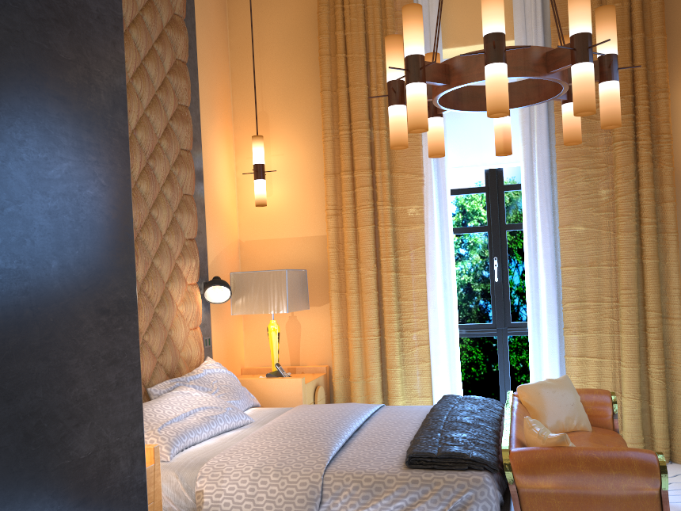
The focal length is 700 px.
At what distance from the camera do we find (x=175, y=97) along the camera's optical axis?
451 cm

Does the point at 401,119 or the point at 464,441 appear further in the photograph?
the point at 401,119

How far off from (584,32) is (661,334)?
8.42 feet

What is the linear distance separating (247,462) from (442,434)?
0.89m

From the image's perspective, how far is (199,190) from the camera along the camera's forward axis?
4862mm

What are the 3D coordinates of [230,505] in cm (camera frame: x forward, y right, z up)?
(287, -46, -103)

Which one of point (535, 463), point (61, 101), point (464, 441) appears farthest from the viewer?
point (464, 441)

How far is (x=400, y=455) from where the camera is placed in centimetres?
305

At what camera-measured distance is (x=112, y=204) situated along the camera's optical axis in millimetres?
1658

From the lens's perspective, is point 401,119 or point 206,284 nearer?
point 401,119

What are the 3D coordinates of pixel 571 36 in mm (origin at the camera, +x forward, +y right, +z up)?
(2858, 931, 883)

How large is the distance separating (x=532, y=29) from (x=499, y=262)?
1.68m

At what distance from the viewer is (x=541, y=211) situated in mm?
4882

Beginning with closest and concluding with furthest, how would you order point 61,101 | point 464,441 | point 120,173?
1. point 61,101
2. point 120,173
3. point 464,441

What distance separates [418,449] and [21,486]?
193 cm

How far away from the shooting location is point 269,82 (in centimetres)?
558

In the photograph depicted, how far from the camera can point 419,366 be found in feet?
16.7

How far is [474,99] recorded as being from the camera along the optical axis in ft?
11.6

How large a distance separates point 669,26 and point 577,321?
6.94 ft

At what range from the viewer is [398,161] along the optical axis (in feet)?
16.9

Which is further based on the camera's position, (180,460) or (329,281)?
(329,281)

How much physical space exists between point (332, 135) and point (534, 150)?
1.47 meters

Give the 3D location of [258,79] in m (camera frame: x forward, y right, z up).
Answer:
(5.60, -0.65, 1.38)
